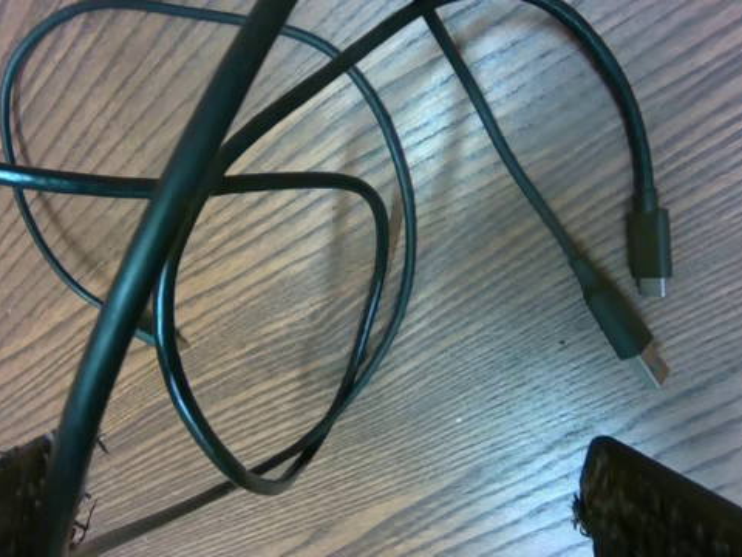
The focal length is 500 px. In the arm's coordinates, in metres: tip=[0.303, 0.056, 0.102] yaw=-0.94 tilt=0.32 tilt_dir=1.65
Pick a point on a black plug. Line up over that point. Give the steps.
Black plug: at (620, 324)
Going straight down, the gripper lands at: (419, 294)
Error right in the image ≈ 0.071 m
Error up in the image ≈ -0.002 m
Image right, in the arm's axes = (cos(yaw), sin(yaw)) = (cos(-0.94), sin(-0.94)) = (0.590, -0.808)
Image up, in the arm's axes = (-sin(yaw), cos(yaw)) = (0.808, 0.590)
Move = error right × image right + error up × image up = 0.071 × (0.590, -0.808) + (-0.002) × (0.808, 0.590) = (0.040, -0.059) m
New position = tip + move = (0.303, 0.056) + (0.040, -0.059) = (0.343, -0.003) m
Length of the move = √(0.040² + (-0.059)²) = 0.071 m
Lined up before the move (within 0.02 m)? 0.071 ≥ 0.02, so no
